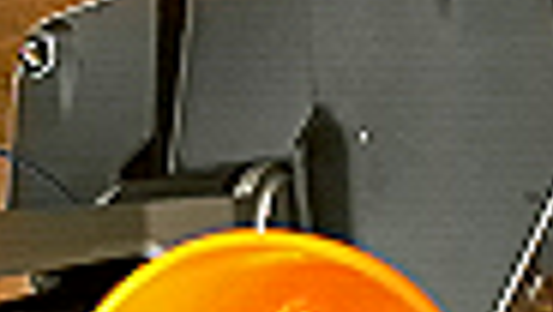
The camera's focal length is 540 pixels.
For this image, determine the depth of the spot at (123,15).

Around 0.660 meters.

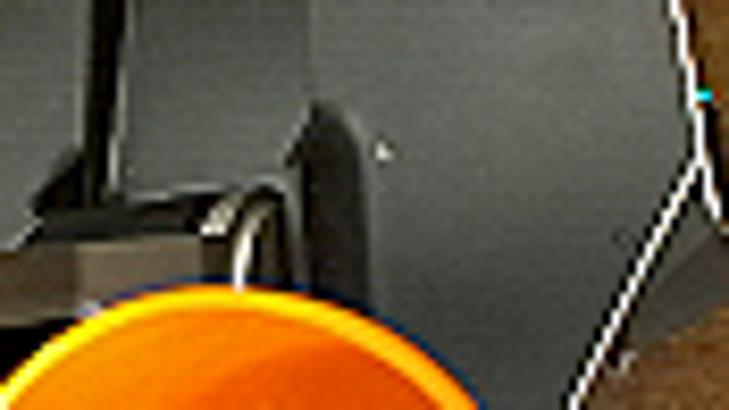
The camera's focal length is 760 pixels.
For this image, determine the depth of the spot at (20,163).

Around 0.593 meters.

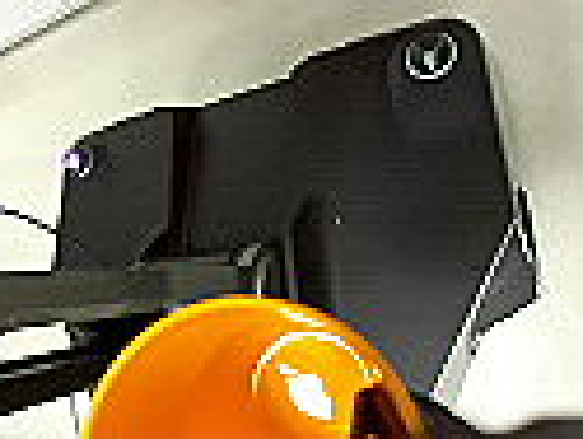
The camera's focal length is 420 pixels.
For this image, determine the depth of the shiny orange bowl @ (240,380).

Around 0.172 meters.

